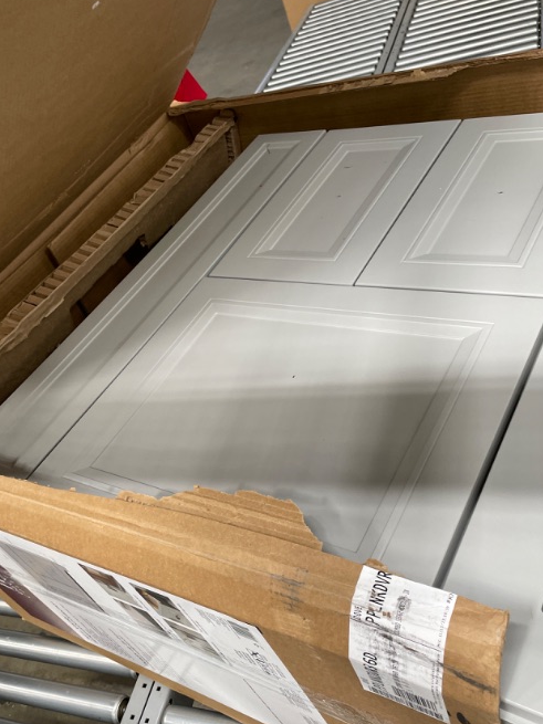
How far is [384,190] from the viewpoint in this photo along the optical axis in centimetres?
102

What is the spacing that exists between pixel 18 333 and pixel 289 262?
43cm

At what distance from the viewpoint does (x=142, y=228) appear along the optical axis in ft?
3.93

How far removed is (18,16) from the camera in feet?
2.30

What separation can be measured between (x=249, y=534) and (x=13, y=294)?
0.74m

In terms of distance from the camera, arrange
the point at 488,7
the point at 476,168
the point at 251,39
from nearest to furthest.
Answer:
the point at 476,168 < the point at 488,7 < the point at 251,39

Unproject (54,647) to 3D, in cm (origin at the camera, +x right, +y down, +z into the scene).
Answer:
(-40, 53, 117)

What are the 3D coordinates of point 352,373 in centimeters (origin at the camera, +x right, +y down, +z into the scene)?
(9, 1, 77)

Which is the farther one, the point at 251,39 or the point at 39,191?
the point at 251,39

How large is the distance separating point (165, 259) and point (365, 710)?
0.80 meters

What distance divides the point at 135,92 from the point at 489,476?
34.5 inches

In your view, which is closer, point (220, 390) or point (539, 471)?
point (539, 471)

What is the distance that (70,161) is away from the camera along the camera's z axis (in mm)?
1045

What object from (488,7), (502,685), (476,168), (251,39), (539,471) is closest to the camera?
(502,685)

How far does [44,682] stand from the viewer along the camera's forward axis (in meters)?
1.14

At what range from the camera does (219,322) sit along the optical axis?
94 centimetres

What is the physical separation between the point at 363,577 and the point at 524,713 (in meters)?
0.14

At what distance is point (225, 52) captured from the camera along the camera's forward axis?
3820 millimetres

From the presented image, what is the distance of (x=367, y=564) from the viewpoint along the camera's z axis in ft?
1.55

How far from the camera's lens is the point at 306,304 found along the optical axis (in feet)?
2.93

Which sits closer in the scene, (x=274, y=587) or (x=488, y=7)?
(x=274, y=587)

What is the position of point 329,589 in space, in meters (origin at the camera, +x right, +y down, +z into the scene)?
(0.04, 0.16, 0.45)

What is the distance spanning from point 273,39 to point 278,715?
368 centimetres
